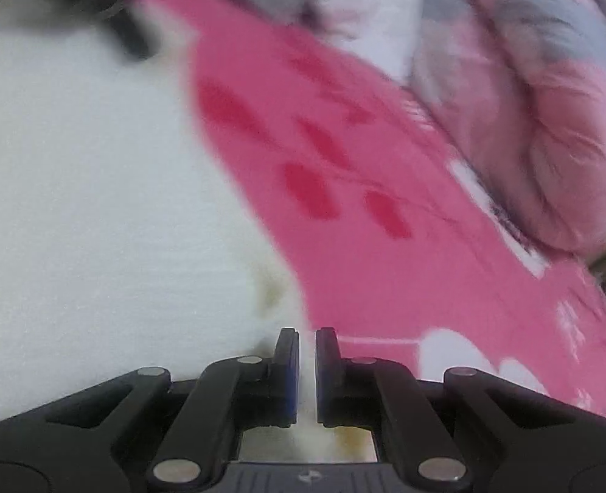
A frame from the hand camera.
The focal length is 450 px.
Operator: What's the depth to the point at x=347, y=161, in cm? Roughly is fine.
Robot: 36
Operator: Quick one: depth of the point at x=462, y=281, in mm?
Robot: 374
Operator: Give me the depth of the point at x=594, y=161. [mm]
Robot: 490
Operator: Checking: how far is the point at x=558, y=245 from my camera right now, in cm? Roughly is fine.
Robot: 61
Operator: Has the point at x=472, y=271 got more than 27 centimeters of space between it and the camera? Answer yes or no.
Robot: Yes
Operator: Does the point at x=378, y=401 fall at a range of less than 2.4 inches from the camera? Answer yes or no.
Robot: No
